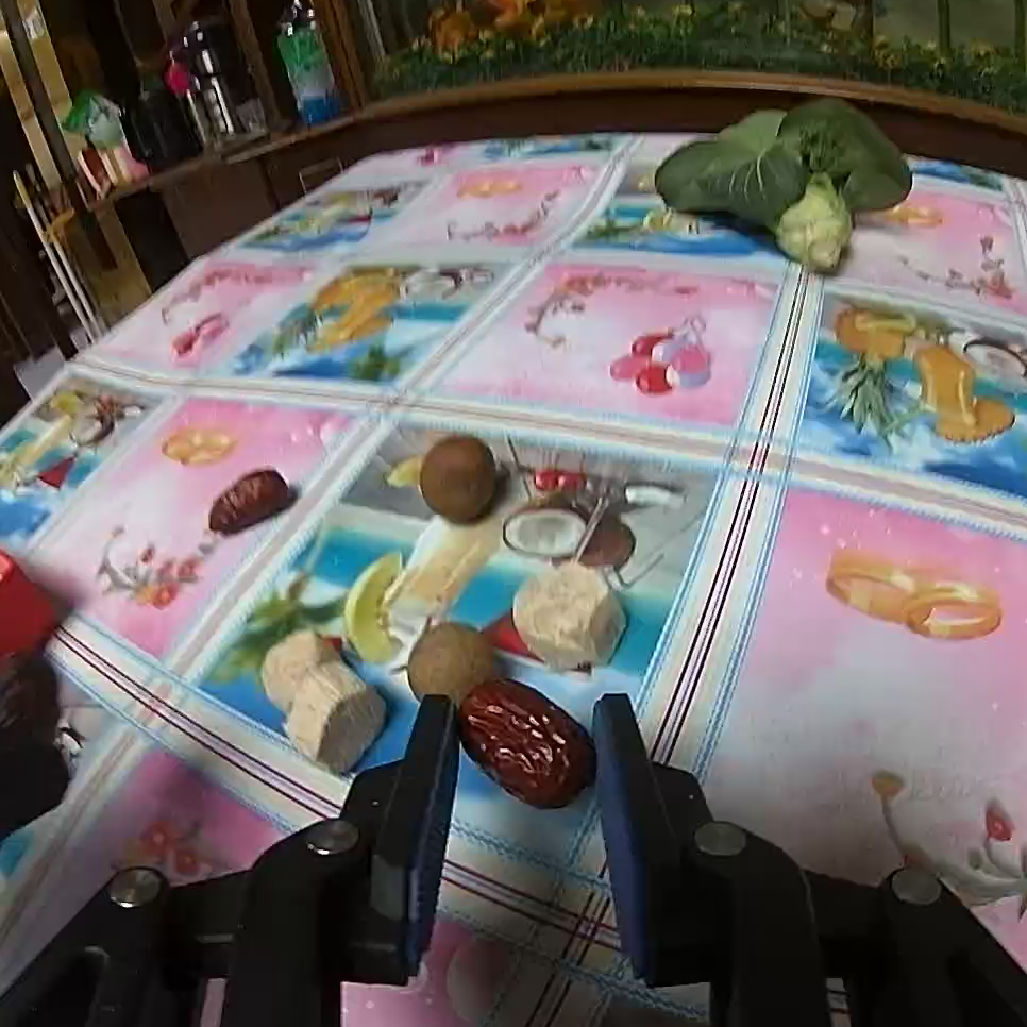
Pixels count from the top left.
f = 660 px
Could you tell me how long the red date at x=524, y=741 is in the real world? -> approx. 1 inch
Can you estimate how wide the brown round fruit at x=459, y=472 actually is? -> approx. 1 inch
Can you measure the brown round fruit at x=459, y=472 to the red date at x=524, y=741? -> approx. 4 inches
